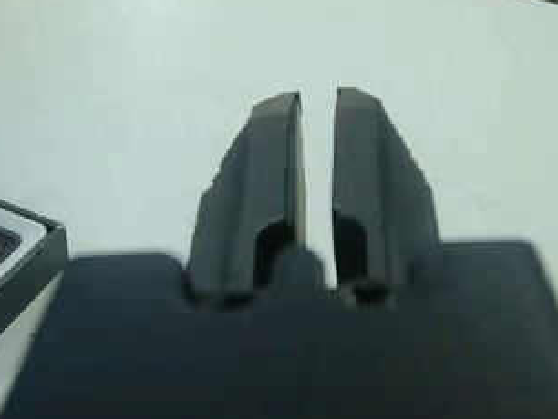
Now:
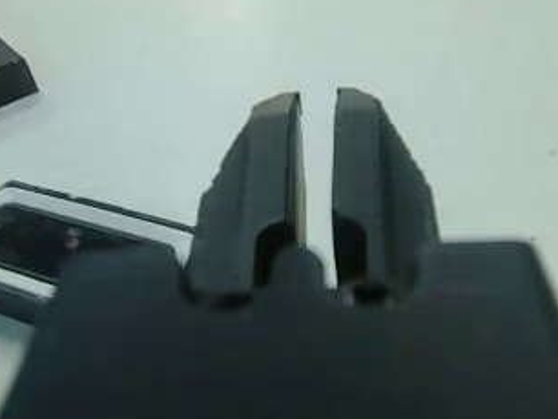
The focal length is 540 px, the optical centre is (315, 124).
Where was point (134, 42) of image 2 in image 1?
[25, 24]
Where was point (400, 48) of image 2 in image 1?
[294, 75]
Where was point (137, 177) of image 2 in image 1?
out of view
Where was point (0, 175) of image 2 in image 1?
out of view
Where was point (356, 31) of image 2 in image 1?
[256, 53]
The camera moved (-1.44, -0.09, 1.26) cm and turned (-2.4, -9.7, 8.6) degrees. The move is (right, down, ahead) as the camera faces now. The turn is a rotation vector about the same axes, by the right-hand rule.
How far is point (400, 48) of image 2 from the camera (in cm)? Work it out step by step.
Match in image 1: (294, 75)
Lens distortion: small
Corrected for the turn = (294, 75) rotated by (2.4, 9.7, -8.6) degrees = (377, 49)
Shift in x = 377 - 400 = -23 px
Pixels from centre = 377 - 315 = 62 px
Depth = (focal length * move right - pixels from centre * move ahead) / shift = (540 * (-1.44) - 62 * 1.26) / (-23) = (-777.6 - 78.12) / (-23) = -855.72 / (-23) = 37.2 cm
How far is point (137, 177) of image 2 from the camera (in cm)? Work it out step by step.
Match in image 1: out of view, so can't triangulate
Depth ≈ 28.0 cm
